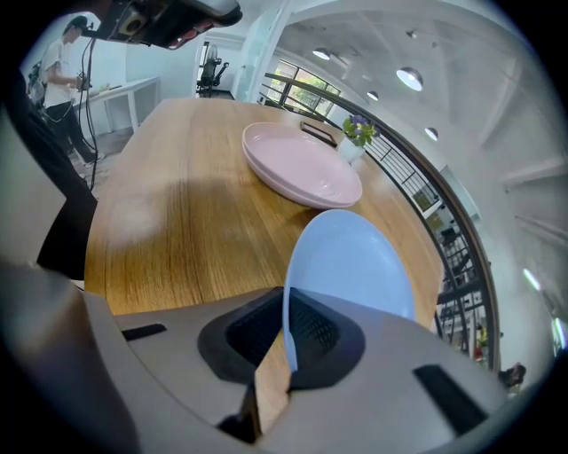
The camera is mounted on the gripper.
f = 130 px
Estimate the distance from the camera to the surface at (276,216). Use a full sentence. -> In camera coordinates, the surface at (276,216) has a depth of 17.7 cm.
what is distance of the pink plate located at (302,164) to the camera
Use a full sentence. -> The picture puts the pink plate located at (302,164) at a depth of 27.1 cm.
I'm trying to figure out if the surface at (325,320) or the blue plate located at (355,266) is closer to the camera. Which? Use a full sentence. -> For the surface at (325,320) versus the blue plate located at (355,266), closer to the camera is the surface at (325,320).
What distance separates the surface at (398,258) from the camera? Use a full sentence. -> Relative to the camera, the surface at (398,258) sits at a depth of 18.1 cm.
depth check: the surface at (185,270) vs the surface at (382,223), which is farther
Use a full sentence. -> Between the surface at (382,223) and the surface at (185,270), the one that lies farther from the camera is the surface at (382,223).
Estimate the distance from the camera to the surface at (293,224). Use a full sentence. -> In this image, the depth of the surface at (293,224) is roughly 18.0 cm.
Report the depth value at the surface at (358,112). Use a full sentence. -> The camera depth at the surface at (358,112) is 72.8 cm.
